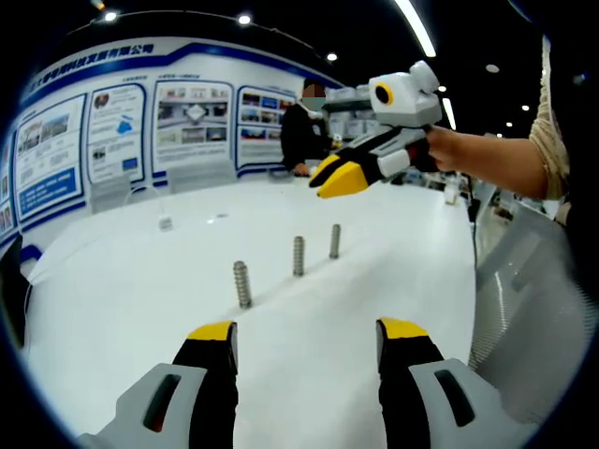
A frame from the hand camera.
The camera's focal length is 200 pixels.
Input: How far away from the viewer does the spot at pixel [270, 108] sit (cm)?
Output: ~229.4 centimeters
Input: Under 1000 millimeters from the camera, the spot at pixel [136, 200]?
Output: Nope
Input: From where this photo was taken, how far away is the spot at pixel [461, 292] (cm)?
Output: ~22.3 centimeters
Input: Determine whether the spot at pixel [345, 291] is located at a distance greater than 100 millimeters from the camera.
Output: Yep
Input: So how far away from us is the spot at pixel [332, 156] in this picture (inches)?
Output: ~8.7 inches
